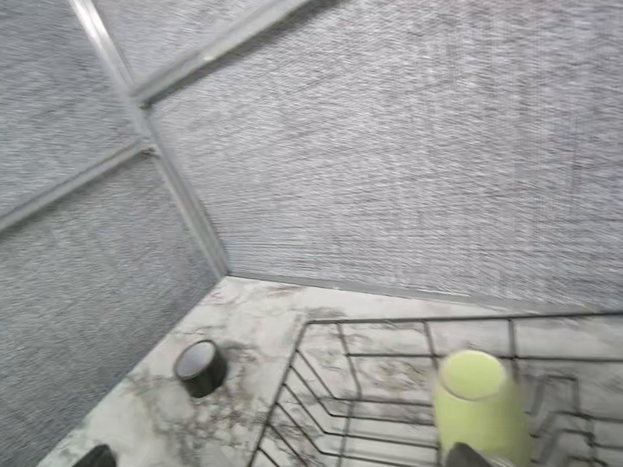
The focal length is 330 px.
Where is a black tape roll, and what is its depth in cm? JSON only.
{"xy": [211, 370], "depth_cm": 60.1}
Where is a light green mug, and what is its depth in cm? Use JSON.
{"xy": [478, 405], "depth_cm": 28.1}
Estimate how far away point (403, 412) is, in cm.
44.0
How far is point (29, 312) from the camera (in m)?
0.687
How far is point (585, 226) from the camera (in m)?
0.427
